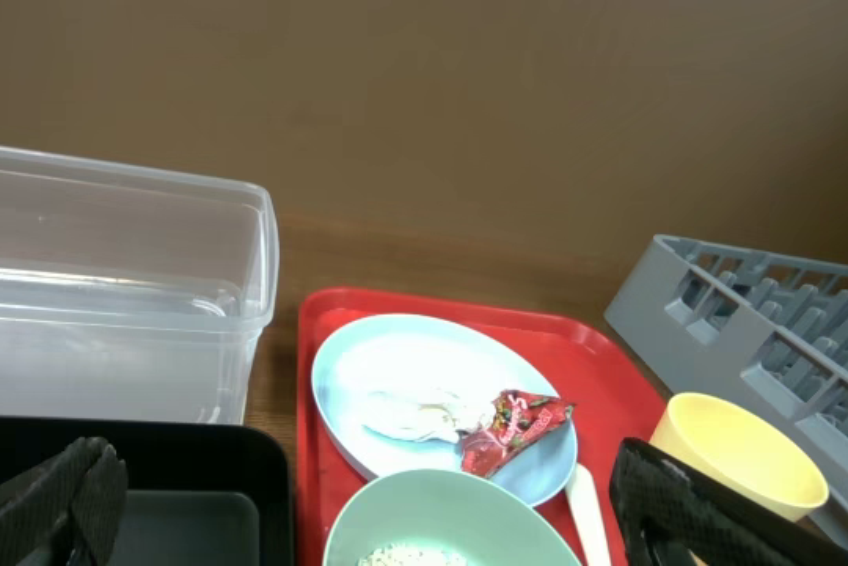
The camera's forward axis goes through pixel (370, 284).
The camera defines the axes x right, y down, z forward. What's the position of the yellow cup relative to it in metres?
(0.202, 0.087, 0.300)
